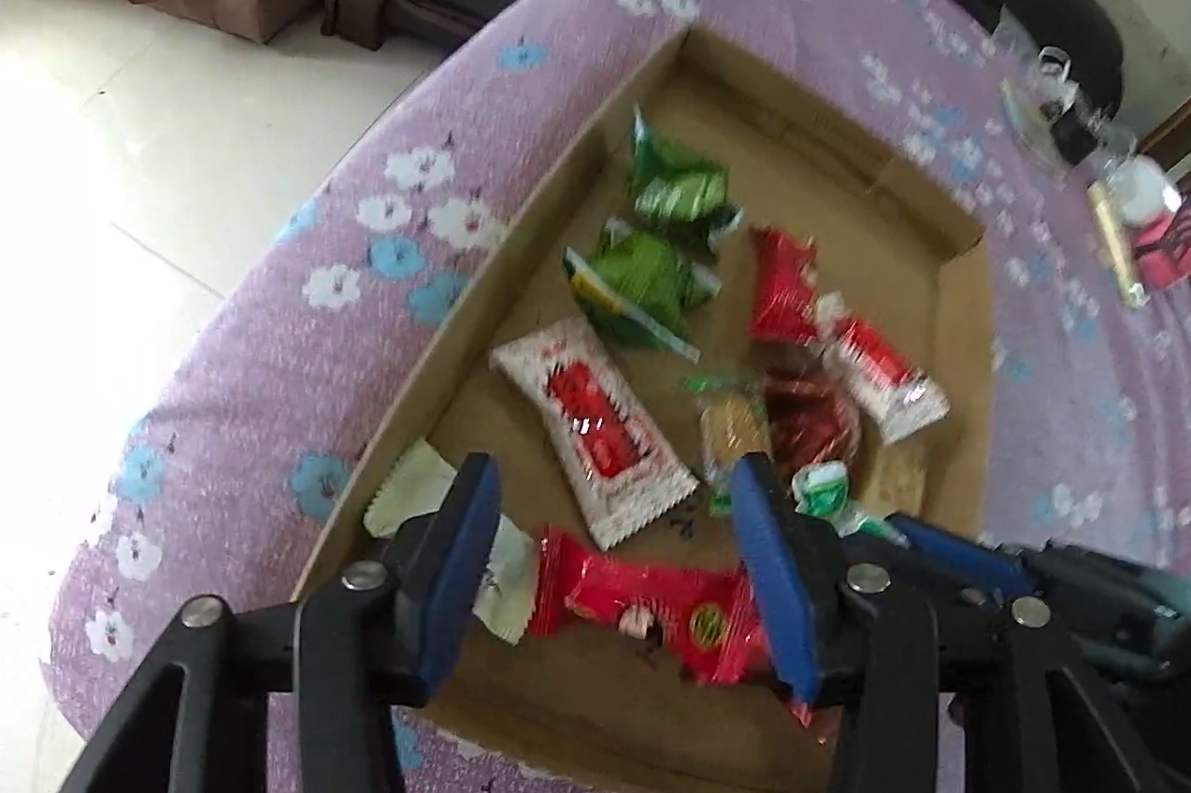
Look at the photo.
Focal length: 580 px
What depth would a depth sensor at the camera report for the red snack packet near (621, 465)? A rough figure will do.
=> About 0.18 m
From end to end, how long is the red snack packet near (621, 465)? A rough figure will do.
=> About 0.07 m
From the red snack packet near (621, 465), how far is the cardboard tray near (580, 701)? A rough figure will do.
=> About 0.08 m
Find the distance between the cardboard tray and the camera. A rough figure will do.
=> About 0.15 m
